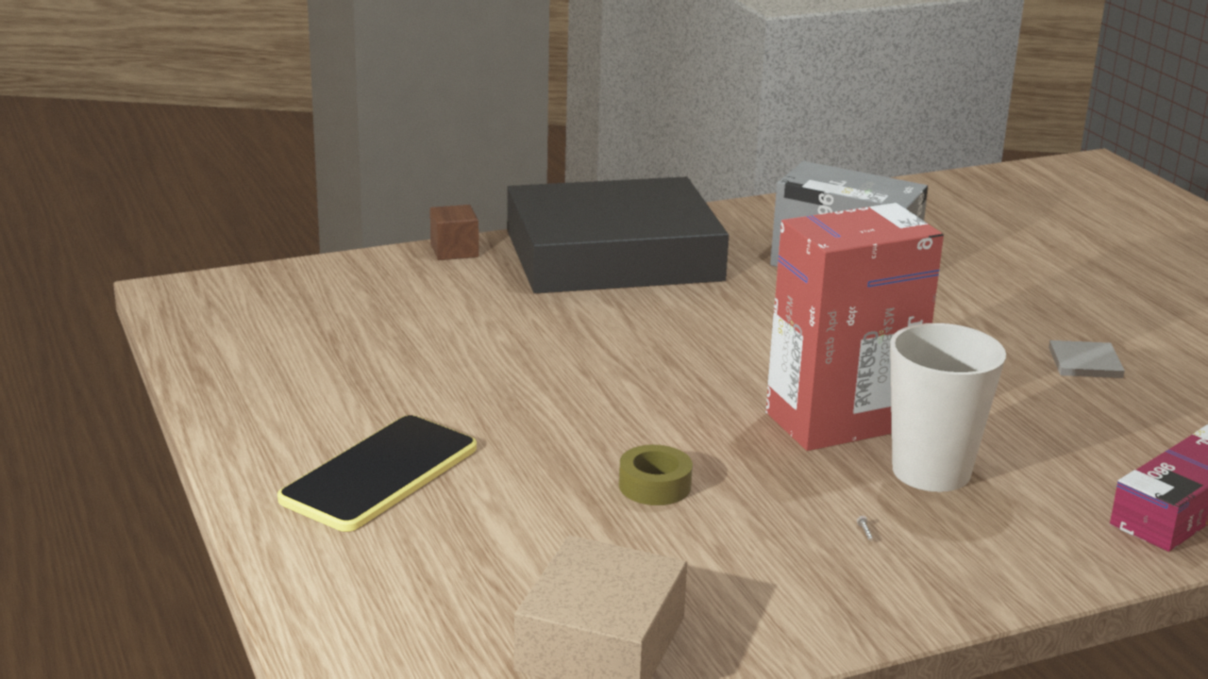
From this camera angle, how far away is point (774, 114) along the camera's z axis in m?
2.81

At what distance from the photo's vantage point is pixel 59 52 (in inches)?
168.18

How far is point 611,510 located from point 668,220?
16.28 inches

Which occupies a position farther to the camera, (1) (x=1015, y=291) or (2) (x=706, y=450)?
(1) (x=1015, y=291)

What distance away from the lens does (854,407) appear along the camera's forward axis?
1225mm

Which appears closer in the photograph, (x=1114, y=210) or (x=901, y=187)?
(x=901, y=187)

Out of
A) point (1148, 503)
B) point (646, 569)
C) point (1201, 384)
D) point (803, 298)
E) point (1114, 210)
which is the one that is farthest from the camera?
point (1114, 210)

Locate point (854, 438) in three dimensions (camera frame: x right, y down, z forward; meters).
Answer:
(0.184, 0.073, 1.238)

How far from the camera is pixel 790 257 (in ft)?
3.94

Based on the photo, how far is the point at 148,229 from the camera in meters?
3.58

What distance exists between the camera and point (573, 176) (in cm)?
362.7

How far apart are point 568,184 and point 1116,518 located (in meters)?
0.62

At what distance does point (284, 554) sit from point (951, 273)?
702mm

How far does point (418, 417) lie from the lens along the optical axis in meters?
1.24

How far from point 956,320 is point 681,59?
1.69m

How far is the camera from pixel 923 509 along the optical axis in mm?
1159

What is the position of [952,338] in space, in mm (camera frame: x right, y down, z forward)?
(246, -1, 1195)
